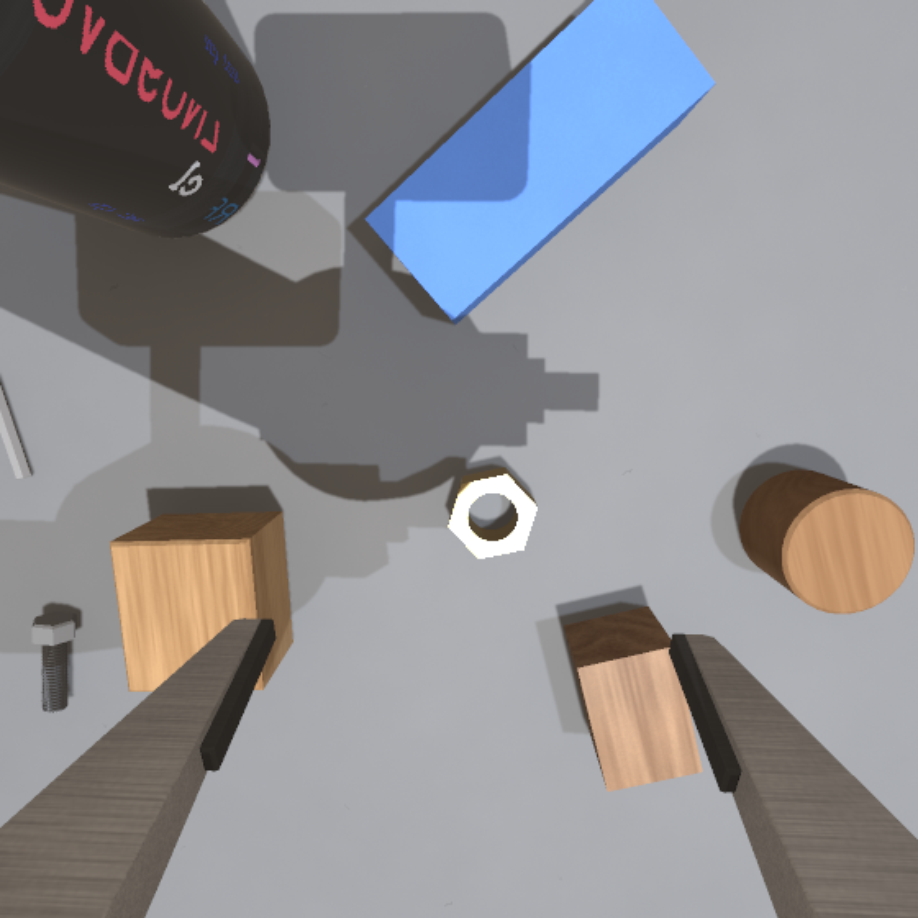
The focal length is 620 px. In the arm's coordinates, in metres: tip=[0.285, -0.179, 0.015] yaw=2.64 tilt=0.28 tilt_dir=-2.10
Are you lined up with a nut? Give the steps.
Nut: pixel (499, 536)
Going straight down, the gripper lands at: (473, 493)
Gap right in the image ≈ 0.009 m
Gap up in the image ≈ -0.016 m
Image right, in the arm's axes = (cos(yaw), sin(yaw)) = (cos(2.64), sin(2.64)) = (-0.877, 0.481)
Image up, in the arm's axes = (-sin(yaw), cos(yaw)) = (-0.481, -0.877)
Move = gap right * image right + gap up * image up = 0.009 * (-0.877, 0.481) + (-0.016) * (-0.481, -0.877) = (0.000, 0.018) m
Goal = tip + move = (0.285, -0.179) + (0.000, 0.018) = (0.285, -0.161) m
Distance to move = sqrt(0.000^2 + 0.018^2) = 0.018 m
Lined up (within 0.02 m)? 0.018 < 0.02, so yes
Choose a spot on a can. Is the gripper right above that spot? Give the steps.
Can: pixel (130, 112)
Going straight down, the gripper lands at: (473, 493)
Gap right in the image ≈ -0.072 m
Gap up in the image ≈ 0.092 m
Image right, in the arm's axes = (cos(yaw), sin(yaw)) = (cos(2.64), sin(2.64)) = (-0.877, 0.481)
Image up, in the arm's axes = (-sin(yaw), cos(yaw)) = (-0.481, -0.877)
Move = gap right * image right + gap up * image up = -0.072 * (-0.877, 0.481) + 0.092 * (-0.481, -0.877) = (0.019, -0.115) m
Goal = tip + move = (0.285, -0.179) + (0.019, -0.115) = (0.304, -0.294) m
Distance to move = sqrt(0.019^2 + (-0.115)^2) = 0.117 m
Lined up (within 0.02 m)? 0.117 >= 0.02, so no
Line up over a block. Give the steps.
Block: pixel (633, 699)
Going straight down, the gripper lands at: (473, 493)
Gap right in the image ≈ 0.051 m
Gap up in the image ≈ -0.060 m
Image right, in the arm's axes = (cos(yaw), sin(yaw)) = (cos(2.64), sin(2.64)) = (-0.877, 0.481)
Image up, in the arm's axes = (-sin(yaw), cos(yaw)) = (-0.481, -0.877)
Move = gap right * image right + gap up * image up = 0.051 * (-0.877, 0.481) + (-0.060) * (-0.481, -0.877) = (-0.016, 0.077) m
Goal = tip + move = (0.285, -0.179) + (-0.016, 0.077) = (0.269, -0.102) m
Distance to move = sqrt((-0.016)^2 + 0.077^2) = 0.079 m
Lined up before the move (within 0.02 m)? 0.079 >= 0.02, so no
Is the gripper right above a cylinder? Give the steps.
Cylinder: pixel (828, 540)
Going straight down, the gripper lands at: (473, 493)
Gap right in the image ≈ 0.103 m
Gap up in the image ≈ -0.007 m
Image right, in the arm's axes = (cos(yaw), sin(yaw)) = (cos(2.64), sin(2.64)) = (-0.877, 0.481)
Image up, in the arm's axes = (-sin(yaw), cos(yaw)) = (-0.481, -0.877)
Move = gap right * image right + gap up * image up = 0.103 * (-0.877, 0.481) + (-0.007) * (-0.481, -0.877) = (-0.087, 0.056) m
Goal = tip + move = (0.285, -0.179) + (-0.087, 0.056) = (0.198, -0.123) m
Distance to move = sqrt((-0.087)^2 + 0.056^2) = 0.103 m
Lined up (within 0.02 m)? 0.103 >= 0.02, so no
